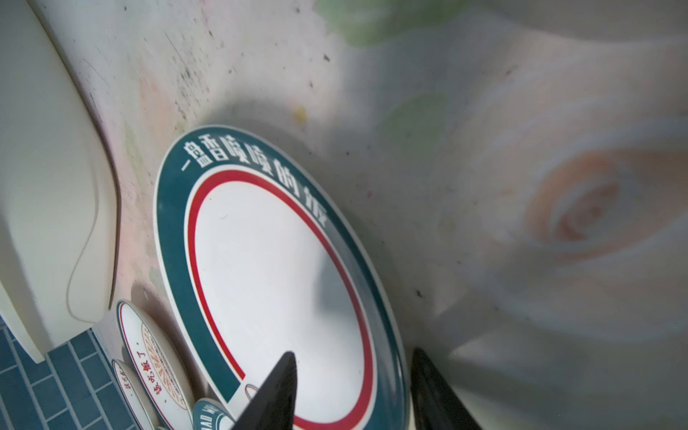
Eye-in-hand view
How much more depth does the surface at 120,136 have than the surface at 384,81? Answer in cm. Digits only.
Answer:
12.5
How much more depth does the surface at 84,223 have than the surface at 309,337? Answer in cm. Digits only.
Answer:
10.2
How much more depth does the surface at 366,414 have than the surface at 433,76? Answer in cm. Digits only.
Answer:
3.8
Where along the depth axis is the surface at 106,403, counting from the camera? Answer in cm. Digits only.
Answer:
62.5
